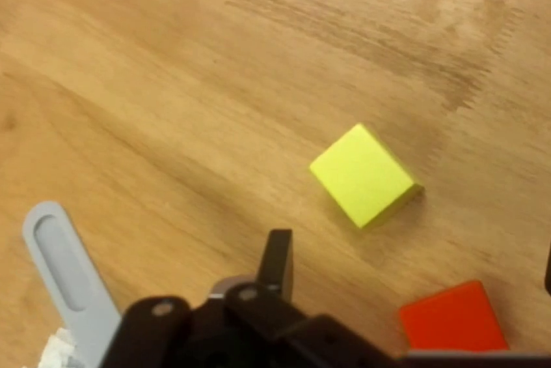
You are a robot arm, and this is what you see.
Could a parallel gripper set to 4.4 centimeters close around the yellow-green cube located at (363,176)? Yes.
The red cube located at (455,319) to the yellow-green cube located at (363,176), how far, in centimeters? 6.3 centimeters.
